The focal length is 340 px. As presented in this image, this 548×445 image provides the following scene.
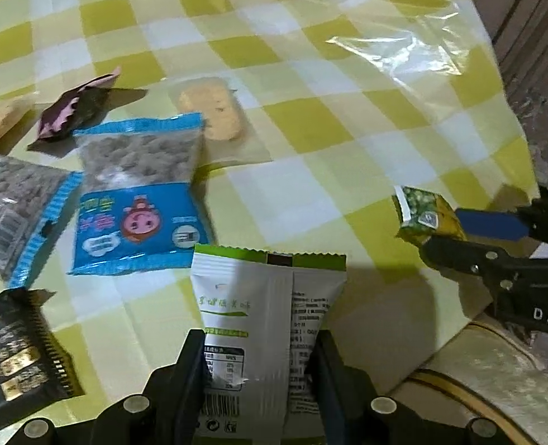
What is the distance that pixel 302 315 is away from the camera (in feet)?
0.346

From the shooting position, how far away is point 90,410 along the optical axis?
126 mm

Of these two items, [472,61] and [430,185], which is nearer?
[430,185]

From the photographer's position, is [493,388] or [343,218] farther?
[343,218]

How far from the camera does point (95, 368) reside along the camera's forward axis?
0.451 ft

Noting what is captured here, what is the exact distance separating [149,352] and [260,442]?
0.254ft

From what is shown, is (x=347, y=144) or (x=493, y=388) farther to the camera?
(x=347, y=144)

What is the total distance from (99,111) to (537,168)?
6.089 feet

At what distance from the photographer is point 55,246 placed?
0.536ft

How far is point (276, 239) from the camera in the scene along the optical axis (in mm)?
198

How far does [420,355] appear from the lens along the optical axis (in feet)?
0.595

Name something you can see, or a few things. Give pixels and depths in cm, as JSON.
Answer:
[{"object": "white-and-green snack packet", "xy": [264, 312], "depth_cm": 10.3}]

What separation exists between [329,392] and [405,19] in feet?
1.232

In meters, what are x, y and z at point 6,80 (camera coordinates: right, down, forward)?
(-0.237, -0.136, 0.223)

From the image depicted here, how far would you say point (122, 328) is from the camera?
15.1 centimetres

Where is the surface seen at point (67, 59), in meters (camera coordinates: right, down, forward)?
(-0.186, -0.155, 0.249)

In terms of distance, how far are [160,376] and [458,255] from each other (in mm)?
163

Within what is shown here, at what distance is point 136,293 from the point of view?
0.162 m
